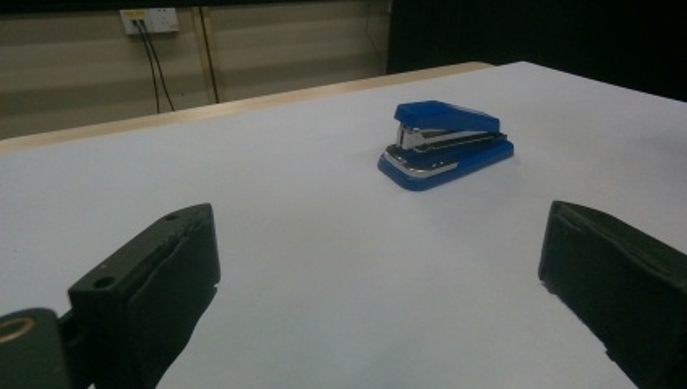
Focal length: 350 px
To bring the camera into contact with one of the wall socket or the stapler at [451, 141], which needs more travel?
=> the wall socket
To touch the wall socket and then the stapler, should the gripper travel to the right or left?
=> right
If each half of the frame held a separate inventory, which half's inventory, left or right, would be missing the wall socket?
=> right
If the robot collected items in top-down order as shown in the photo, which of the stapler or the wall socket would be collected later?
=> the stapler
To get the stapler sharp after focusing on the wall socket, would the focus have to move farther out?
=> no
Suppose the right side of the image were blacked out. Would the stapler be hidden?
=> yes
